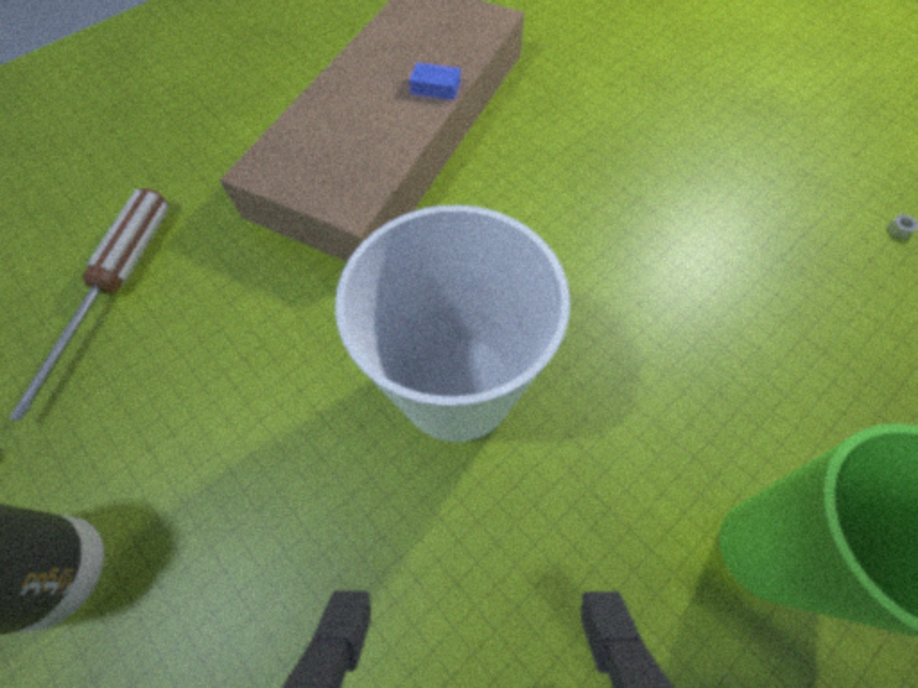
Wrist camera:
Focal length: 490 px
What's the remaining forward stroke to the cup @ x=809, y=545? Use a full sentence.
Looking down the gripper's axis, the fingertips are behind the cup @ x=809, y=545 by 4.0 cm.
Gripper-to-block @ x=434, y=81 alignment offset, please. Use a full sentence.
To center the block @ x=434, y=81 on the tool axis, the gripper moves 2.6 cm left and 21.6 cm up.
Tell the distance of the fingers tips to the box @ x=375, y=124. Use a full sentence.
From the end effector fingertips to the box @ x=375, y=124 it is 29.5 cm.
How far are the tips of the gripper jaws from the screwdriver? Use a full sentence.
Measured from the fingertips, the screwdriver is 29.6 cm away.
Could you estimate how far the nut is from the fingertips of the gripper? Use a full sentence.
From the end effector fingertips to the nut it is 36.6 cm.
